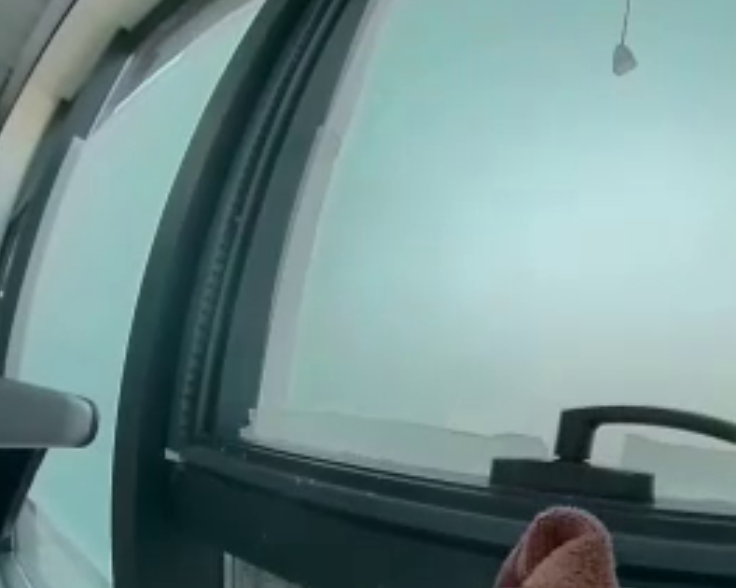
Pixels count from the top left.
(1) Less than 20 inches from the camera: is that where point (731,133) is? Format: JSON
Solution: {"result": true}
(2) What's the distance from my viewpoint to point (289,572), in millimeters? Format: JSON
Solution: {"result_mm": 335}
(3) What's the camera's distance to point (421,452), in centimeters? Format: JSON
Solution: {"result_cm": 35.9}
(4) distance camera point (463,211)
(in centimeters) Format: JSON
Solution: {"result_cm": 41.7}
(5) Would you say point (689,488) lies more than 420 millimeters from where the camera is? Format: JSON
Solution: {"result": false}
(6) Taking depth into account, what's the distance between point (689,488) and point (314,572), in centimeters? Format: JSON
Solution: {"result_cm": 30.2}
